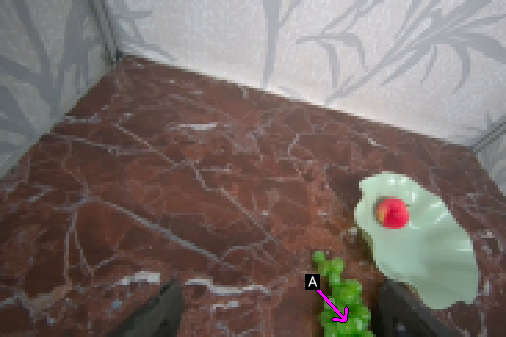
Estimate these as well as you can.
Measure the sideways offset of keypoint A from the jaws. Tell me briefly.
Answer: Probably 8.1 cm right.
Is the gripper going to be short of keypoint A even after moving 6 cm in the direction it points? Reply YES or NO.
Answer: YES
